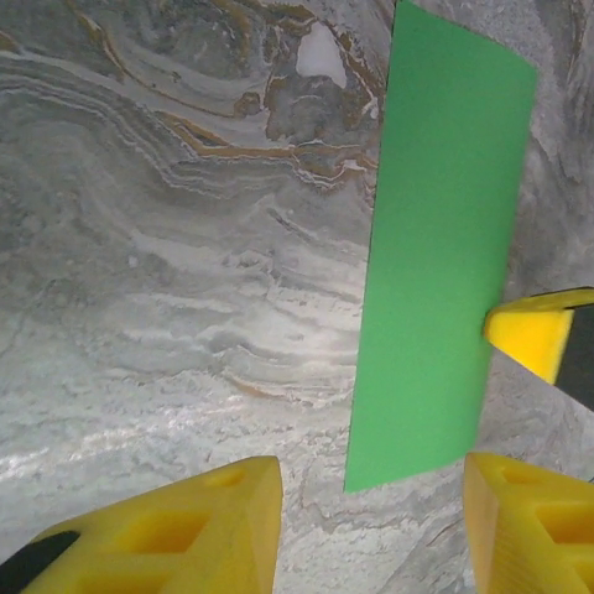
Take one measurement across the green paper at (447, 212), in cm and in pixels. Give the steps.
True size ≈ 20.8 cm
Edge pixels: (419, 472), (467, 32)
Size in the image = √((467 − 419)² + (472 − 32)²) = 443 px
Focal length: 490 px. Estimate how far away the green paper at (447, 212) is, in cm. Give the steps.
Depth = focal length × true size ÷ size in the image = 490 × 20.8 ÷ 443 = 23.0 cm
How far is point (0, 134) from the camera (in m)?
0.104
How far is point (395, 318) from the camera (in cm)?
21.1
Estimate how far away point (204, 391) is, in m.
0.151
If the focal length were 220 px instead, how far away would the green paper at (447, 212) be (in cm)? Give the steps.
Depth = focal length × true size ÷ size in the image = 220 × 20.8 ÷ 443 = 10.3 cm
